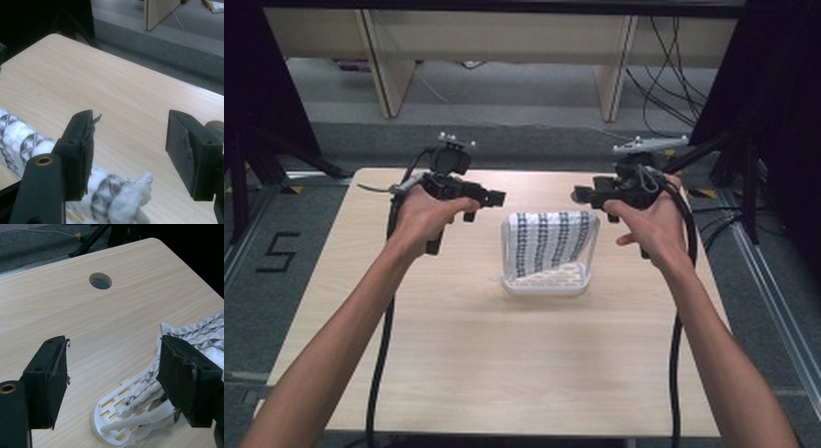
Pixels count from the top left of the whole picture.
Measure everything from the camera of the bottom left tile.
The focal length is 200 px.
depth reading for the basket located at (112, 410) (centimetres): 29
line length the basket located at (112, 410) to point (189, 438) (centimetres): 13
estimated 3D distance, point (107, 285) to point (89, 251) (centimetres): 110
